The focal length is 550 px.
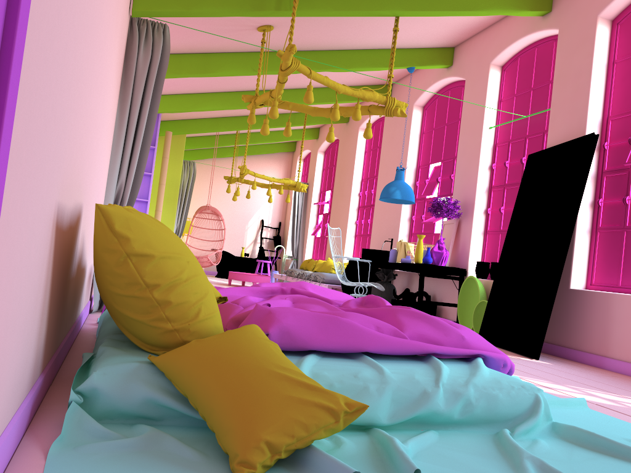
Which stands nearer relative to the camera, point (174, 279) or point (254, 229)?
point (174, 279)

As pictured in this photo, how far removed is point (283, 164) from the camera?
52.2 ft

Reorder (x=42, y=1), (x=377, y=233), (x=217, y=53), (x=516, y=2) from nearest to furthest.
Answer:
(x=42, y=1), (x=516, y=2), (x=217, y=53), (x=377, y=233)

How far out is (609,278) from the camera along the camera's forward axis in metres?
5.35

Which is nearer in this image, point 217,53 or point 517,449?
point 517,449

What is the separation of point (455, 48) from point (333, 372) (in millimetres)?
7138

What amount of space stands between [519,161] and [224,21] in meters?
3.88

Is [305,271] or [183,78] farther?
[305,271]

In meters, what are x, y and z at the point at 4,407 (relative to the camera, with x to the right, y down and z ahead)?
(-0.79, 0.42, 1.39)

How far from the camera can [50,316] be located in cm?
210

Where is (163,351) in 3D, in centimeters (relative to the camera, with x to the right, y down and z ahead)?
(-59, 42, 211)

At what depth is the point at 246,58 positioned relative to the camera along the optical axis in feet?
23.6

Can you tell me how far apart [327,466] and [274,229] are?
1431cm

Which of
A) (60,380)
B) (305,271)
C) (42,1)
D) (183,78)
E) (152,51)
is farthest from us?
(305,271)

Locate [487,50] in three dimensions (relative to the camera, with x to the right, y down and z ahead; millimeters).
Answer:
(2328, -2605, 7387)

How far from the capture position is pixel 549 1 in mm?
6272

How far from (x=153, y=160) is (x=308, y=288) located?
6712 millimetres

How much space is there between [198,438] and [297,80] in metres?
7.89

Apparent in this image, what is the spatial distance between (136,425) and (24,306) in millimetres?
634

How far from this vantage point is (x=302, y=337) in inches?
94.8

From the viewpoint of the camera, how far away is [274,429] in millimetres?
1638

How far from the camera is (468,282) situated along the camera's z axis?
269 inches

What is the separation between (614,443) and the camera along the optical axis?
2.25 m
